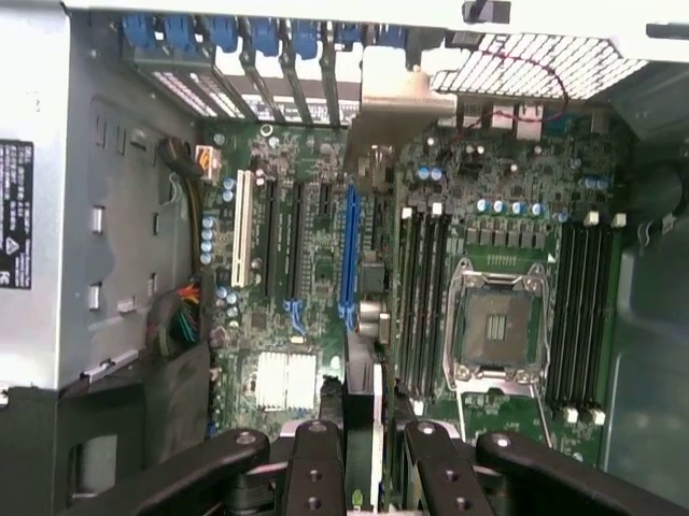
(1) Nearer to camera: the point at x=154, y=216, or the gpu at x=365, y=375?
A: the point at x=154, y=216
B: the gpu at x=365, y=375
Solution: B
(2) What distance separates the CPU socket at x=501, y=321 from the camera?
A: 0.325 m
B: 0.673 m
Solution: A
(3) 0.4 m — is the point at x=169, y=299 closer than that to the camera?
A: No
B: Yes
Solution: B
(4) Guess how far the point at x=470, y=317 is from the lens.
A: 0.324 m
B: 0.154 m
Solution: A
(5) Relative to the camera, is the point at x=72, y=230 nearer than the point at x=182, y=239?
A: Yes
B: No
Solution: A
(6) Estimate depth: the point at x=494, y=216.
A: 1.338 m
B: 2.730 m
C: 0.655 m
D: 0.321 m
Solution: D
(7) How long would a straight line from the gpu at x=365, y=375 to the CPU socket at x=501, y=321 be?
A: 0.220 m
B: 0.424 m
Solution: A
